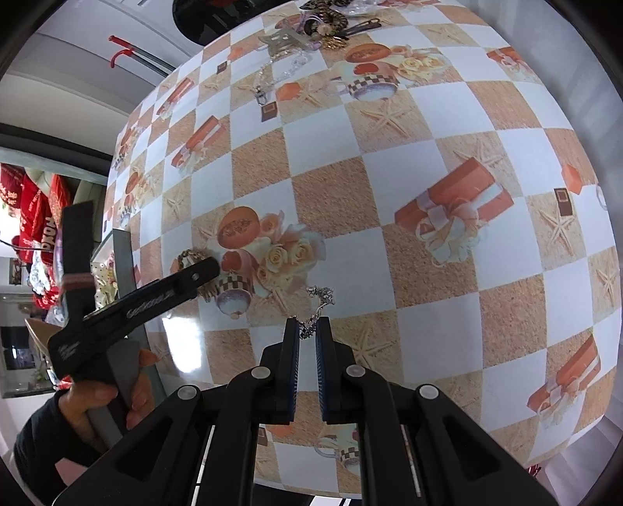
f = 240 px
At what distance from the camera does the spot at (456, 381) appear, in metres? around 0.145 metres
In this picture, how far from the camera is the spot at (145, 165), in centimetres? around 32.2 centimetres
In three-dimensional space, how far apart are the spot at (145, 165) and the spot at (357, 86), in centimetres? around 35.7 centimetres
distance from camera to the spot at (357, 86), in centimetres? around 18.7 centimetres
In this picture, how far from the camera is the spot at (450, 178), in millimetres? around 156 millimetres
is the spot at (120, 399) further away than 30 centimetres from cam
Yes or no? no
